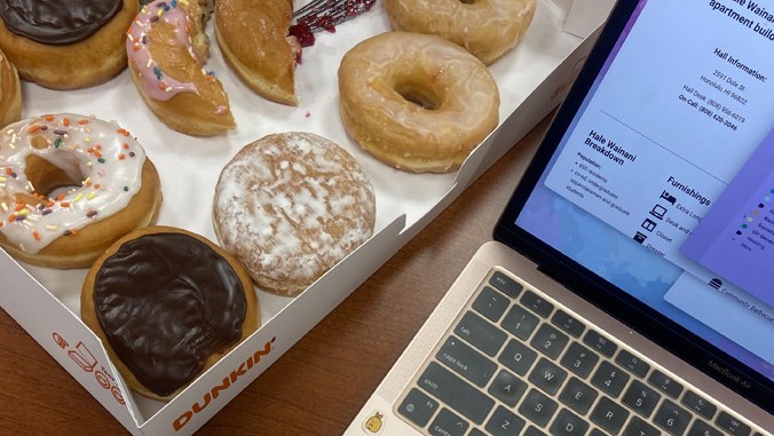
From where the picture was taken, the shift key at (x=456, y=393) is about 23.0 in away.
From where the picture was taken, the spot at pixel (x=331, y=253) is about 25.8 in away.
From where the picture was taken, the powdered sugar donut at (x=292, y=209) is about 26.1 in away.
